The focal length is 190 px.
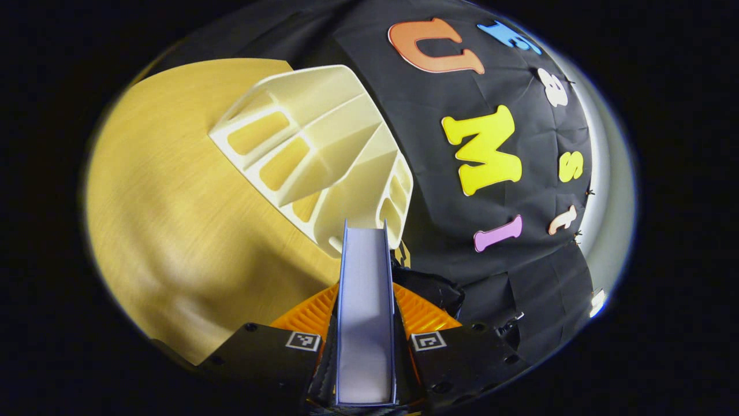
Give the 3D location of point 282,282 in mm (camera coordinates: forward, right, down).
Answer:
(244, -134, 128)

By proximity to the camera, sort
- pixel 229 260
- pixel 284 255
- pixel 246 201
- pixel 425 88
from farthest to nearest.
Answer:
pixel 425 88 > pixel 284 255 > pixel 246 201 > pixel 229 260

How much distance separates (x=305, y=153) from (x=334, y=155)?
0.211 feet

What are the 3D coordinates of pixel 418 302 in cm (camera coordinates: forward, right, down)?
(10.2, 3.3, 6.8)

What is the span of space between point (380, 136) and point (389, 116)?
207 millimetres

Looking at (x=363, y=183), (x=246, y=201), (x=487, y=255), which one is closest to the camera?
(x=246, y=201)

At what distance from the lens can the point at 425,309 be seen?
3.67 inches

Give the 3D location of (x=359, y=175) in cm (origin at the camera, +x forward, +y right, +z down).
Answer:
(38.3, -1.9, -8.4)

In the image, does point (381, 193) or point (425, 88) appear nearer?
point (381, 193)

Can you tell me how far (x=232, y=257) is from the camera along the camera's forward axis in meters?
0.185

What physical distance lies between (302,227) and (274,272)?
0.353 ft

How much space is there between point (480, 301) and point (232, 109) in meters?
1.324

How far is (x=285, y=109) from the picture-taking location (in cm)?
29.3

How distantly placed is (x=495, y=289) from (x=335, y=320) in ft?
3.647

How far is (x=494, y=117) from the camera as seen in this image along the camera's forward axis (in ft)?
1.462

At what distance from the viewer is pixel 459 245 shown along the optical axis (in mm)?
789

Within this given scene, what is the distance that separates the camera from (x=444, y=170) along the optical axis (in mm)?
608

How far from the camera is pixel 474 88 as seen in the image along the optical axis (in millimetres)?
390

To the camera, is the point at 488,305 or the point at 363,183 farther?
the point at 488,305

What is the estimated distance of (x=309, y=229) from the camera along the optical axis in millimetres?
321

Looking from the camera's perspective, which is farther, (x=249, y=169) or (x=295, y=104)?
(x=295, y=104)

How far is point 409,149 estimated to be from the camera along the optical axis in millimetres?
570

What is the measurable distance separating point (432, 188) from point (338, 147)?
41.9cm
